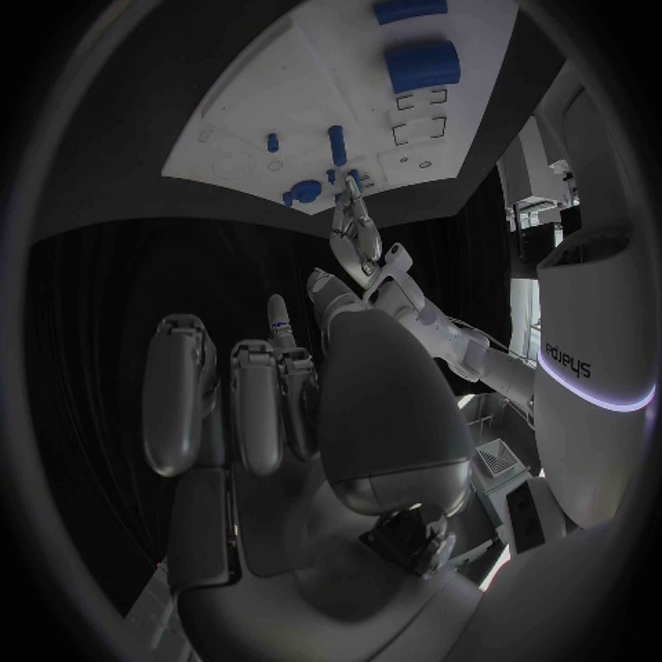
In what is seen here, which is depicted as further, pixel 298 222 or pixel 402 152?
pixel 298 222

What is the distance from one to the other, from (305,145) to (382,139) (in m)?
0.111

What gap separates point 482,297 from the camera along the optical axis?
3.832 ft

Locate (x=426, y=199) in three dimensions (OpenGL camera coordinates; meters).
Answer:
(0.297, 0.309, -0.449)

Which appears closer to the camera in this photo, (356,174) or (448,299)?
(356,174)

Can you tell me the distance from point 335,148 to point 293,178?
5.52 inches

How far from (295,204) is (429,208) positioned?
1.517 feet

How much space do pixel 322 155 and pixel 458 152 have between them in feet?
0.765

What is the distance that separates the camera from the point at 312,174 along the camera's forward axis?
0.282m

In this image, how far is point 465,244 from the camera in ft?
3.695

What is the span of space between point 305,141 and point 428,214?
620 mm

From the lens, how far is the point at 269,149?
0.162 meters

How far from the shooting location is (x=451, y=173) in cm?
28.3

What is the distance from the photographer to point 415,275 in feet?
3.963

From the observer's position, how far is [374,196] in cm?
41.8

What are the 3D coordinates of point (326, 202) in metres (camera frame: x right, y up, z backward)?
(0.000, 0.249, -0.412)

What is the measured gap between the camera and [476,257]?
3.671 feet

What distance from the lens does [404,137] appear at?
171 millimetres

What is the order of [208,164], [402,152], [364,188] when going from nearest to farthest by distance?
[208,164] → [402,152] → [364,188]

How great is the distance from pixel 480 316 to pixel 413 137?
1552 millimetres

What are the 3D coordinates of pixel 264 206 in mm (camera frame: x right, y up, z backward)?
(-139, 222, -368)

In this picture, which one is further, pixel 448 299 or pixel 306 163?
pixel 448 299

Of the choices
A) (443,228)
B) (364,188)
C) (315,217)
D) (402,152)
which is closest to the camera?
(402,152)
